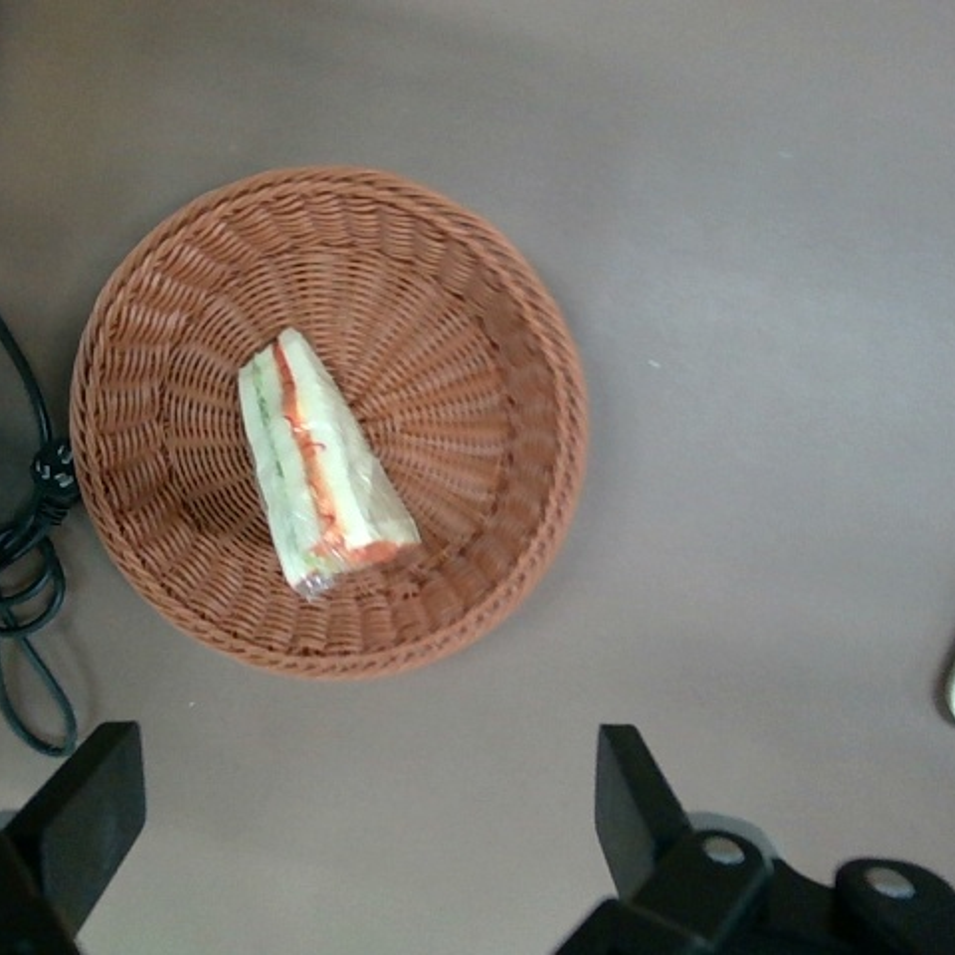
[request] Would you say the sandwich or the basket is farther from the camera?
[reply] The basket.
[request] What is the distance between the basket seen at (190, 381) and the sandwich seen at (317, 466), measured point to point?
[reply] 5.1in.
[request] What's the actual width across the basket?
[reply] 11.4in.
